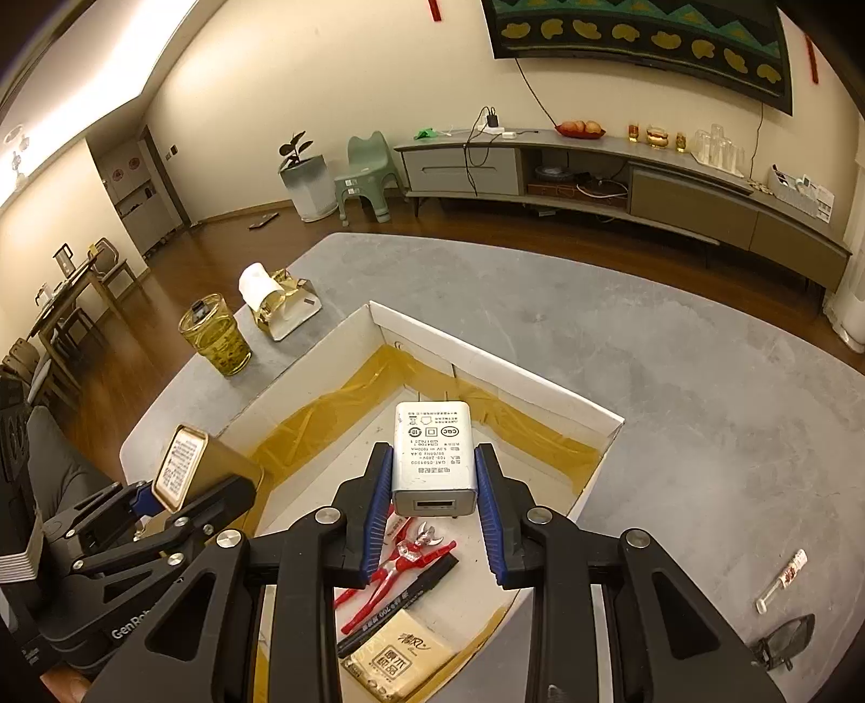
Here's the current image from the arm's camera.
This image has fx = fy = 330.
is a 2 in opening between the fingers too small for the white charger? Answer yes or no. No
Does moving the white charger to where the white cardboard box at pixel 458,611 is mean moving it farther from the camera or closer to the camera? Farther
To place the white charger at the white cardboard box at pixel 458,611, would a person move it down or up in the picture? Down
